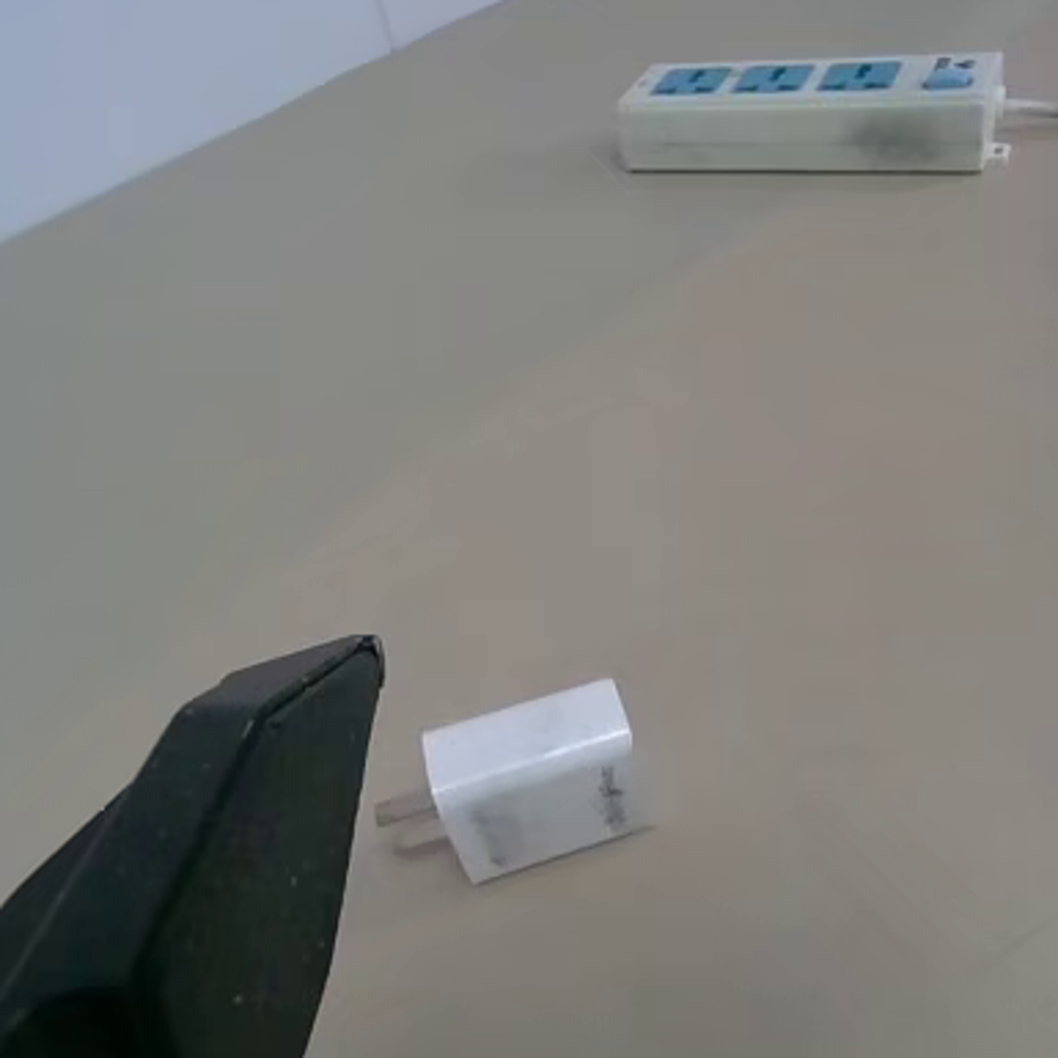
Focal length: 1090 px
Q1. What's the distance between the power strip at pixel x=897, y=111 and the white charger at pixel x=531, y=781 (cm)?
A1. Best guess: 34.6 centimetres.

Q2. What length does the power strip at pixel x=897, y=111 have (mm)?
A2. Approximately 161 millimetres.

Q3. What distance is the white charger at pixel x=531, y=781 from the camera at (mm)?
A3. Estimated at 215 millimetres.

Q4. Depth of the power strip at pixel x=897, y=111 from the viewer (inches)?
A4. I'd estimate 17.2 inches.

